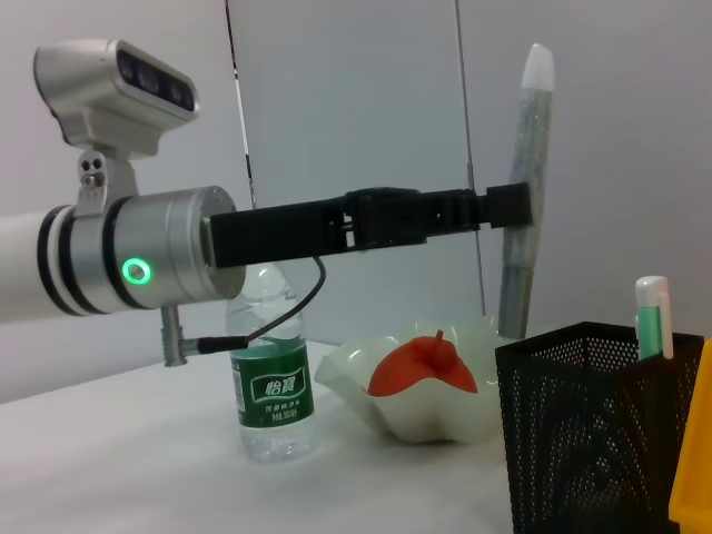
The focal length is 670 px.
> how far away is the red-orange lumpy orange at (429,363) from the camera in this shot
about 52 cm
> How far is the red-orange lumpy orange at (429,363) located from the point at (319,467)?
about 11 cm
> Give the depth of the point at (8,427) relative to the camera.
about 68 cm
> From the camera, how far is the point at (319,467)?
about 49 cm
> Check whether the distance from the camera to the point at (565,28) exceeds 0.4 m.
yes
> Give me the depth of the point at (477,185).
about 64 cm
